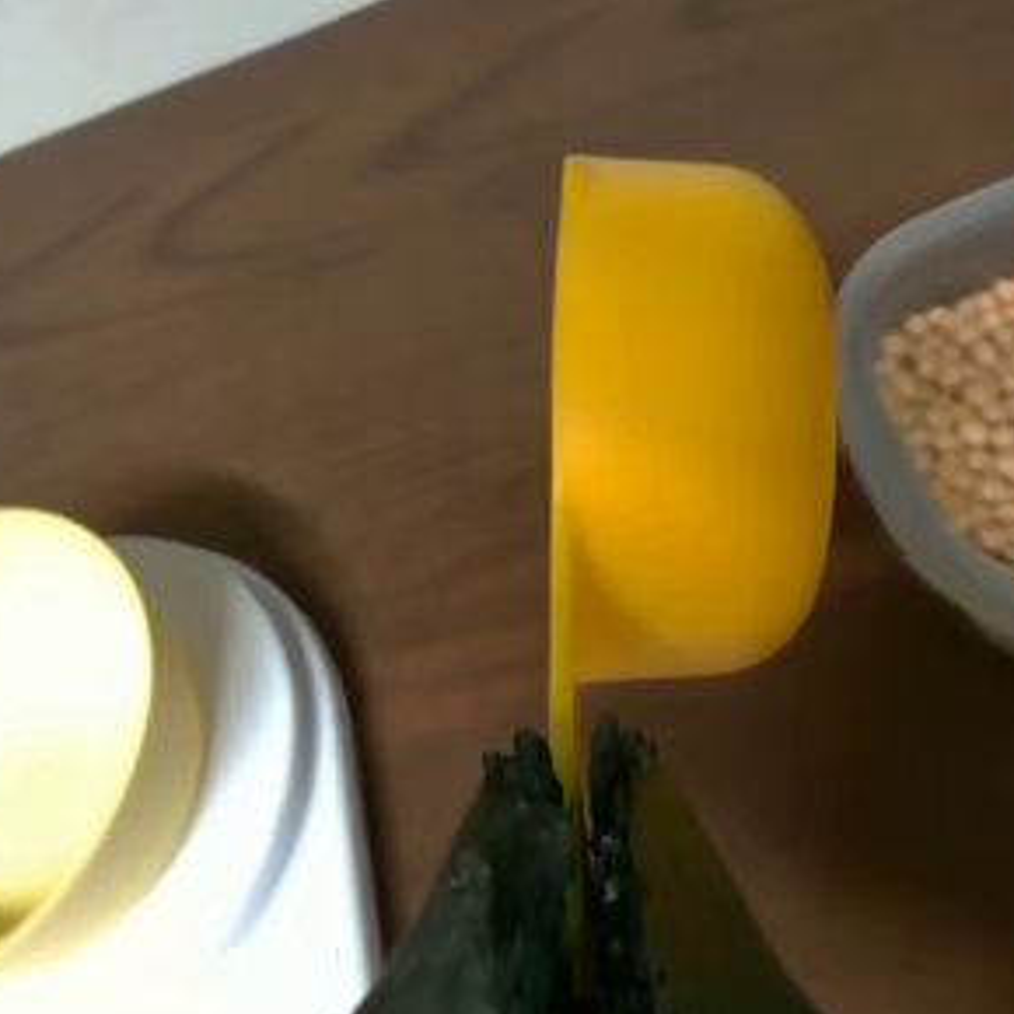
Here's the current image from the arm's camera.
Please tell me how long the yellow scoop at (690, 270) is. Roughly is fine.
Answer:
49mm
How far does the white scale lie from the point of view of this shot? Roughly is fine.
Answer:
271mm
